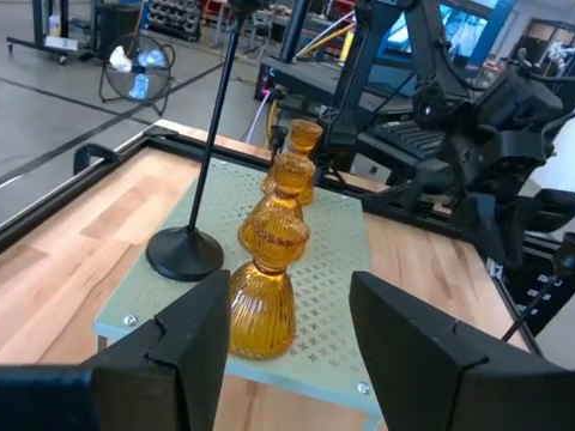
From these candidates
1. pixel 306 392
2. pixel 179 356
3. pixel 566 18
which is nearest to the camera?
pixel 179 356

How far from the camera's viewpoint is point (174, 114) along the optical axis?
264.0 centimetres

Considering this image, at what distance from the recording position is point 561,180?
2692 millimetres

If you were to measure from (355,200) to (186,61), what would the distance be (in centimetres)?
326.4

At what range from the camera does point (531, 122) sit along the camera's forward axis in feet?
1.421

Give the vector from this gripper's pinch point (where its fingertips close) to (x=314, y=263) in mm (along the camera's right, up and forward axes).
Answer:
(23, -26, 258)

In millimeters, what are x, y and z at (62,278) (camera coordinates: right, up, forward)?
(-258, -72, 424)

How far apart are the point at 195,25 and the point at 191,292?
3.756m

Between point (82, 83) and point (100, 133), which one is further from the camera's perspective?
point (82, 83)

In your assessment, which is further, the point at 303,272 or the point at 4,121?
the point at 4,121

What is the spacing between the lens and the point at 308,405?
1.259 feet

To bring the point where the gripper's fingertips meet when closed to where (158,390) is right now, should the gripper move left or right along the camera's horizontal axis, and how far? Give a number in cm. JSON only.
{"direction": "left", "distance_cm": 1.8}

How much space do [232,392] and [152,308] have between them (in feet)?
0.502

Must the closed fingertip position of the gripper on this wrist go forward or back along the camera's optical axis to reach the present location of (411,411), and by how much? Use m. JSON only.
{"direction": "back", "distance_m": 0.034}

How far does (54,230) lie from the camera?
48.4 cm

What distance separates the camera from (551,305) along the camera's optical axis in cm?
80.8

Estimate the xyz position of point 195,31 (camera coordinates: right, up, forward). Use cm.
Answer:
(-81.7, 163.0, 338.2)

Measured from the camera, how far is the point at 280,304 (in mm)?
261

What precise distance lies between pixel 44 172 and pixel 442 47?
6.604 ft

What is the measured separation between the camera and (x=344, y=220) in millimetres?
450

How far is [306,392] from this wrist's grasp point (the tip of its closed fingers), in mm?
182

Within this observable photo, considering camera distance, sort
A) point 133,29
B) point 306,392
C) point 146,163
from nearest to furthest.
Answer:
point 306,392, point 146,163, point 133,29

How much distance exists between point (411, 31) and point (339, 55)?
0.633m

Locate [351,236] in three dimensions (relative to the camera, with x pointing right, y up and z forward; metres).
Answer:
(0.068, -0.023, 0.423)

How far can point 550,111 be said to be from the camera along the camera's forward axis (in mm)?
420

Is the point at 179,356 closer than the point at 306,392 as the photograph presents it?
Yes

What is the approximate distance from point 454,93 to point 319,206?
0.223 m
